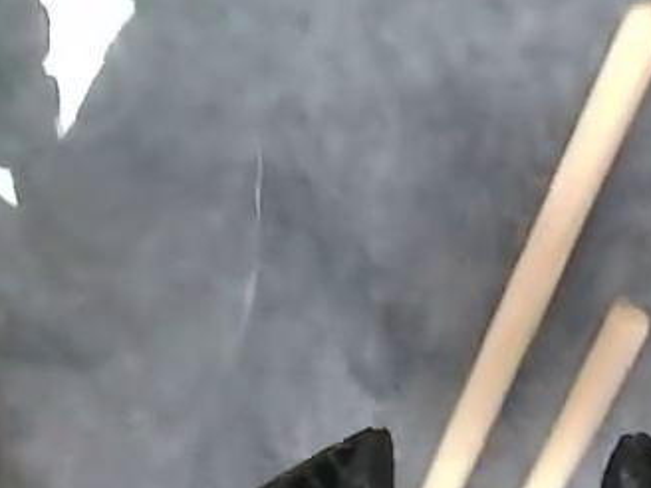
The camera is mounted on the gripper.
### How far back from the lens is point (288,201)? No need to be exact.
about 12 cm

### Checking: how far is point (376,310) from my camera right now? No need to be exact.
about 12 cm

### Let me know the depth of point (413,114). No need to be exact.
about 11 cm

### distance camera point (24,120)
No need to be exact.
about 12 cm

